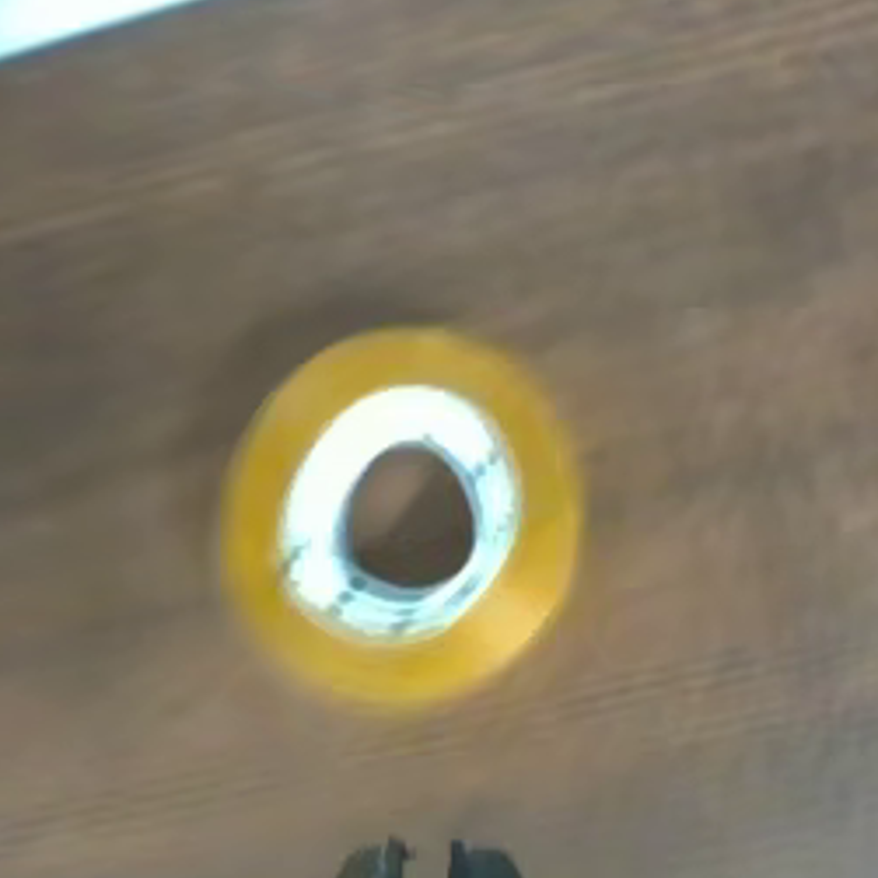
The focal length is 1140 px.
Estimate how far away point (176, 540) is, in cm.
19.2
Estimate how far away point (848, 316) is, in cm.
18.3
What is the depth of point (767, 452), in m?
0.182
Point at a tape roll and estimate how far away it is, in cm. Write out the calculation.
Position in the image: (393, 645)
Edge pixels: (344, 697), (464, 335)
Size in pixels = √((464 - 344)² + (697 - 335)²) = 381 px
Physical size ≈ 6.0 cm
Distance from the camera = focal length · physical size / size in pixels = 1140 · 6.0 / 381 = 18.0 cm
